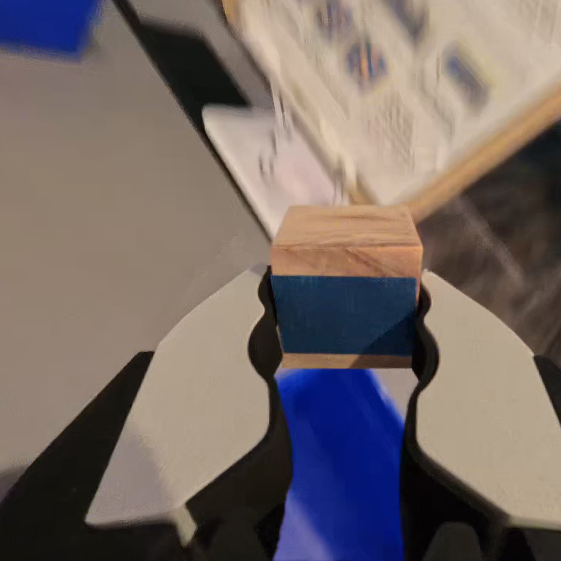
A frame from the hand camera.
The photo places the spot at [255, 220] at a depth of 51.5 centimeters.
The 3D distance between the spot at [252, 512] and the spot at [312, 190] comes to 54.6 centimeters.
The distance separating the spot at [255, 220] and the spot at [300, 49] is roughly 18.4 centimeters.
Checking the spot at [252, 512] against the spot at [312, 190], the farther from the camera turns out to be the spot at [312, 190].
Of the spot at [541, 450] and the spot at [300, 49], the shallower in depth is the spot at [541, 450].
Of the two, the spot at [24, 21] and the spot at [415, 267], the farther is the spot at [24, 21].
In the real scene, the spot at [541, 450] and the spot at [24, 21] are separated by 55.1 centimeters, point to point.
